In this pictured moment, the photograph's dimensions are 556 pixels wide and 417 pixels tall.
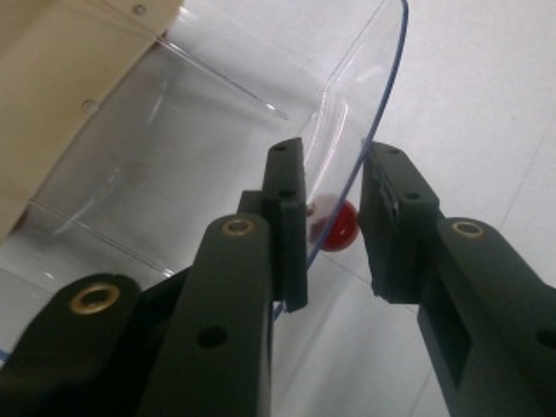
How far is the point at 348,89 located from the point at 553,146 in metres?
0.09

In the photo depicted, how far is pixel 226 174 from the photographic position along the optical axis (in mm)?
155

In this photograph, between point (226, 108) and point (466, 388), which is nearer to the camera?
point (466, 388)

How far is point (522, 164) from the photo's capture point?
0.506ft

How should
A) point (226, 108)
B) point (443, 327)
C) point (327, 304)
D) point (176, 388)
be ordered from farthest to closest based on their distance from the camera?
1. point (226, 108)
2. point (327, 304)
3. point (443, 327)
4. point (176, 388)

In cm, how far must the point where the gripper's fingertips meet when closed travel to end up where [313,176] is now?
4.2

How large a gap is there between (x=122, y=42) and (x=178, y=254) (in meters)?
0.09

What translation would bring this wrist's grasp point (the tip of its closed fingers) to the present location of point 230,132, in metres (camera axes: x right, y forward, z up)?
(-0.033, 0.053, 0.027)

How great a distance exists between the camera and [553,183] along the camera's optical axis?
0.498ft

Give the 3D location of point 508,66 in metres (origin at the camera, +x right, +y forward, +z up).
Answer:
(0.107, 0.166, 0.066)

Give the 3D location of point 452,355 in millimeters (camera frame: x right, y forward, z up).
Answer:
(34, 70, -28)

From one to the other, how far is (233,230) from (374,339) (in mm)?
84

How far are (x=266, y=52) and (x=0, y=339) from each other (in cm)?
15.1

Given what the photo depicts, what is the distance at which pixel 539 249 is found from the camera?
14.5 centimetres

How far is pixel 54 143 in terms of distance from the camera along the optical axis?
141mm

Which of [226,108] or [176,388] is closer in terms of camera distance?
[176,388]

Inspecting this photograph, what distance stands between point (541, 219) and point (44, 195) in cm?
20.0

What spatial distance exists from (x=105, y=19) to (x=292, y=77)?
78 mm

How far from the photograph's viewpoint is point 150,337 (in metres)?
0.07

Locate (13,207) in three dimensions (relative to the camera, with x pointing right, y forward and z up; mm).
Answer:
(-89, 134, 0)

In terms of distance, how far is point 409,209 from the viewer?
0.08 metres

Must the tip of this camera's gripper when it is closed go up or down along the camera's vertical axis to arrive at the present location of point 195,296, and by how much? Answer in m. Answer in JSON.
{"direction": "down", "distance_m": 0.019}

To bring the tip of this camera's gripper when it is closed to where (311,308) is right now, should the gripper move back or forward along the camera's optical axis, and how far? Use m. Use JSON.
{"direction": "forward", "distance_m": 0.034}

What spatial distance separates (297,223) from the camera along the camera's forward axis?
0.08 metres

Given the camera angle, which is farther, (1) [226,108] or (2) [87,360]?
(1) [226,108]

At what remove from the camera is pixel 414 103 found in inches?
6.36

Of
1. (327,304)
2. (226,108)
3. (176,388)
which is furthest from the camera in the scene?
(226,108)
